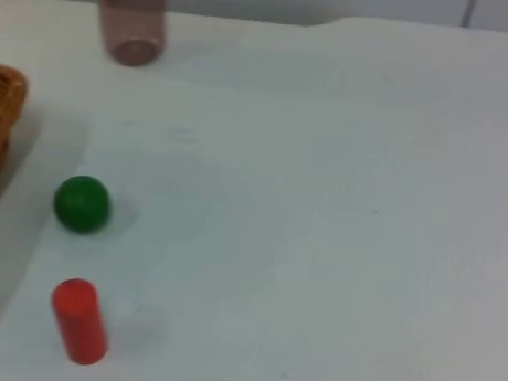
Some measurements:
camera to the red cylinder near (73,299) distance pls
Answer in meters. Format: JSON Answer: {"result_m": 0.413}
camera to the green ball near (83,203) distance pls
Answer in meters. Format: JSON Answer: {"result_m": 0.508}
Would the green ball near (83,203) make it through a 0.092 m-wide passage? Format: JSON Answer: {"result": true}
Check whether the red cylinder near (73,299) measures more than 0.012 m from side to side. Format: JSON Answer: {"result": true}
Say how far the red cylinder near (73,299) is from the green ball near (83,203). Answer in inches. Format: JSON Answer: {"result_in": 4.6}
